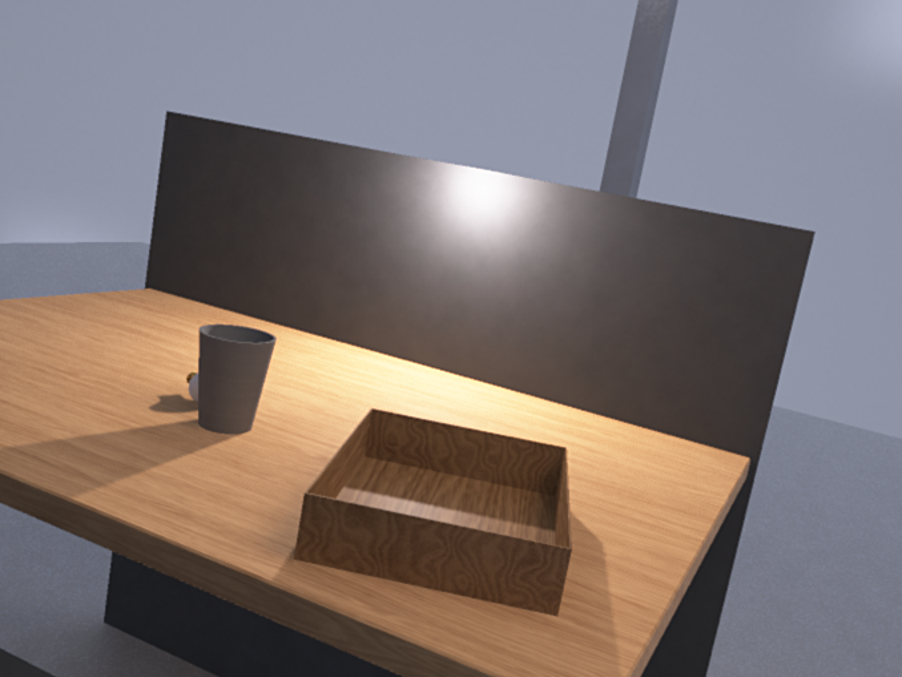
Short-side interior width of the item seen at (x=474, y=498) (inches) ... 8.2
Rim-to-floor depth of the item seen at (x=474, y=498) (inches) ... 2.1
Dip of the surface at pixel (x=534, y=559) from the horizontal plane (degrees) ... 90
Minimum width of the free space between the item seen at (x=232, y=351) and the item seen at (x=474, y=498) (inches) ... 4.8
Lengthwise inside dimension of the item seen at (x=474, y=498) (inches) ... 10.6
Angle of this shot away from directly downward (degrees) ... 79
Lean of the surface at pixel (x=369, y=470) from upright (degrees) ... 90
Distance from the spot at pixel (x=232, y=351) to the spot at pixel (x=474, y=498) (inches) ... 11.6
